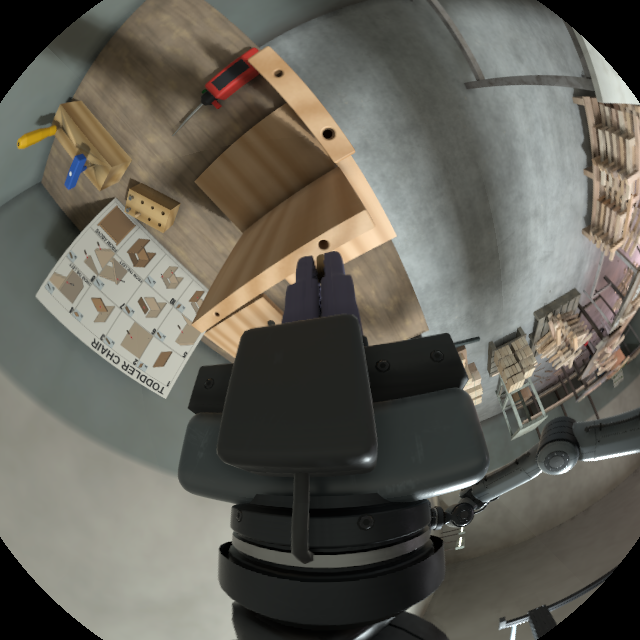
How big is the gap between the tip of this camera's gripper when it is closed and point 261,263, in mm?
91

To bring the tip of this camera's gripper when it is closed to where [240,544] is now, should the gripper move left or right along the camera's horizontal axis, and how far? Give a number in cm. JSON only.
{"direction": "left", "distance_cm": 2.2}

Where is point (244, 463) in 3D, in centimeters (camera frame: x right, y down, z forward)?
(-1.4, 2.7, 3.6)

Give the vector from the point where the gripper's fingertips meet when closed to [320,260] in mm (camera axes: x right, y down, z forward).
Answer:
(-1, -8, 4)

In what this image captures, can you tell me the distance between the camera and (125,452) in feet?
1.162

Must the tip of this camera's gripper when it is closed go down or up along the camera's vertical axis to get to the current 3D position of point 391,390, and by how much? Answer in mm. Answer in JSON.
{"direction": "down", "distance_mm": 53}

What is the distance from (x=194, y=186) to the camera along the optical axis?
37.6 centimetres

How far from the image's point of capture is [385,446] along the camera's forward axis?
0.051 metres

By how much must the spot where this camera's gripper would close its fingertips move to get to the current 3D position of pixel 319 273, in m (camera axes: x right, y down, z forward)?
(-0.002, 0.003, -0.008)

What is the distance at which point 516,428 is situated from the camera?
11.103ft

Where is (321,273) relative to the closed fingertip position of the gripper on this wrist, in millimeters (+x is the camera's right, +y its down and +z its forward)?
(-1, 3, -8)

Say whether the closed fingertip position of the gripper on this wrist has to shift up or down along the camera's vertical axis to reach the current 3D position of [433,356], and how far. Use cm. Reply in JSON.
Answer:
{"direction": "down", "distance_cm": 4.4}

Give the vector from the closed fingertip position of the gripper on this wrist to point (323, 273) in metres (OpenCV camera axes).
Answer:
(0.001, 0.003, -0.008)

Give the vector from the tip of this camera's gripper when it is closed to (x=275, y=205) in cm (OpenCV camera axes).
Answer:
(-8.7, -18.8, 25.2)

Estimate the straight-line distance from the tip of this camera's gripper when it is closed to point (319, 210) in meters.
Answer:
0.107

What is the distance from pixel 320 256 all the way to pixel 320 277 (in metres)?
0.025

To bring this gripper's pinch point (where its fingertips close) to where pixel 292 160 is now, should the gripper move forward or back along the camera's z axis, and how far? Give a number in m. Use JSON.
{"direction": "forward", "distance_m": 0.190}

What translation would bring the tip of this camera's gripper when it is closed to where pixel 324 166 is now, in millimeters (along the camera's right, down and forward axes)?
(6, -241, 199)
